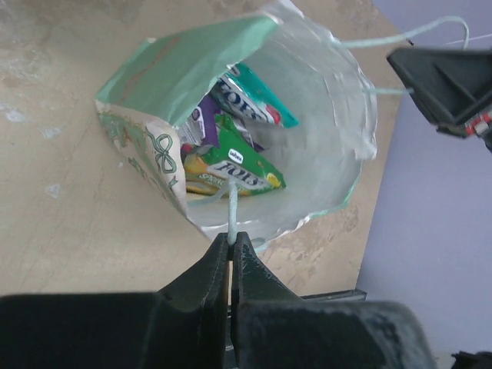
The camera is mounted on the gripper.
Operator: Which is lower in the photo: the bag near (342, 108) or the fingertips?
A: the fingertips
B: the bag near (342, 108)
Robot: A
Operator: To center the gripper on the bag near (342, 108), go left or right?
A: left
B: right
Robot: B
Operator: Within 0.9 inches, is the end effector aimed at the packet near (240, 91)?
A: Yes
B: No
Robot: B
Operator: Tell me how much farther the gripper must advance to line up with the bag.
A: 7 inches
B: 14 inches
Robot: A
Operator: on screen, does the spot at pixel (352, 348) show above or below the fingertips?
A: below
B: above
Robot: A
